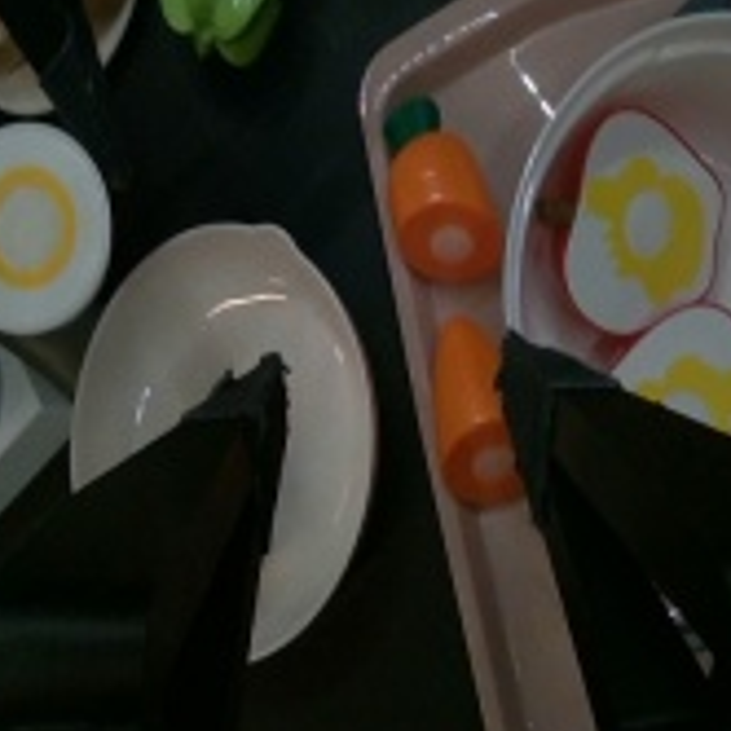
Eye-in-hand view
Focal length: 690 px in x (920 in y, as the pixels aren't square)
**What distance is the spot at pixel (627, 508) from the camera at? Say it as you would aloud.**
nine centimetres

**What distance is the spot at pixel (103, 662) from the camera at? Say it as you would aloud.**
seven centimetres

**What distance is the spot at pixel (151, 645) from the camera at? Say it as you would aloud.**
seven centimetres

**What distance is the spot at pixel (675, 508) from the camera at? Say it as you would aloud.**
eight centimetres

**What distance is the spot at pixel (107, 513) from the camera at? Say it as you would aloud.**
nine centimetres

